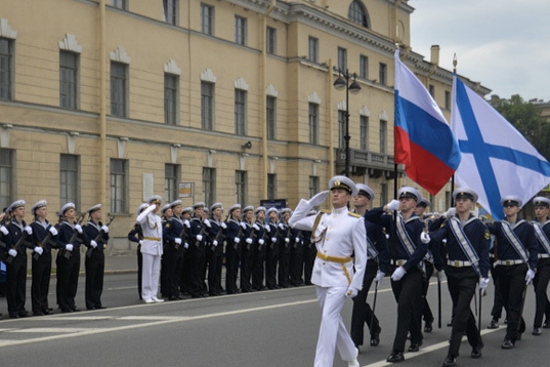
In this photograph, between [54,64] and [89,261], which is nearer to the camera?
[89,261]

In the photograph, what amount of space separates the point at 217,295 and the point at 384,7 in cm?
4069

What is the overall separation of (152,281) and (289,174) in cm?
2831

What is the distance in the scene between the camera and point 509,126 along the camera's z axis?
13758mm

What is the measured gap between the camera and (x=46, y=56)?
3011 centimetres

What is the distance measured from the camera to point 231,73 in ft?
133

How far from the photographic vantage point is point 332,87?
4764 centimetres

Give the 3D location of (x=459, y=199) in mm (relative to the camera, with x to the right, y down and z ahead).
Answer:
(2233, 203, 10429)

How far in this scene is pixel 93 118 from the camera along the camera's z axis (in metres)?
32.1

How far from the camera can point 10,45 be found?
28.9 m

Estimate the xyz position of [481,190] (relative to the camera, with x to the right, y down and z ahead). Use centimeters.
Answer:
(314, 11, 1311)

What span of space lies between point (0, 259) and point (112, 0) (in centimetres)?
2173

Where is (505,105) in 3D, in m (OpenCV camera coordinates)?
(20.82, -7.06, 78.60)

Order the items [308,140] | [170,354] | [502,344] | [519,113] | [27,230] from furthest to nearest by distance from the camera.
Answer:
[519,113], [308,140], [27,230], [502,344], [170,354]

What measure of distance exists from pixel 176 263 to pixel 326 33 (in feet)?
105

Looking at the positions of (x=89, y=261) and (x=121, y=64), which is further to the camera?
(x=121, y=64)

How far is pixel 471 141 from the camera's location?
518 inches

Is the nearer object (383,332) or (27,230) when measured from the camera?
(383,332)

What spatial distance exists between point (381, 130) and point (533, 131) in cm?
2838

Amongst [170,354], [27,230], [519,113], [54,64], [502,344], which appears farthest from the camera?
[519,113]

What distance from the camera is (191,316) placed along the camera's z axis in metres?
13.6

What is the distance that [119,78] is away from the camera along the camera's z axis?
111 feet

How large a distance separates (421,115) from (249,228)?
8.06 meters
